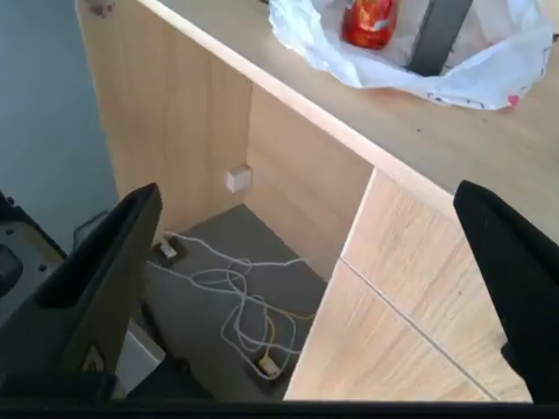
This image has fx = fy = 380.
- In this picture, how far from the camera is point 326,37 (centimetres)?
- 32.1 centimetres
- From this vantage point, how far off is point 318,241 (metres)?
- 1.189 metres
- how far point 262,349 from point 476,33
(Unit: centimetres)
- 97.7 centimetres
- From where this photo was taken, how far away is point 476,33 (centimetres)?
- 44.5 centimetres
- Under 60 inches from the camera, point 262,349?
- Yes
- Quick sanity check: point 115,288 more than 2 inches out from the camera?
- Yes
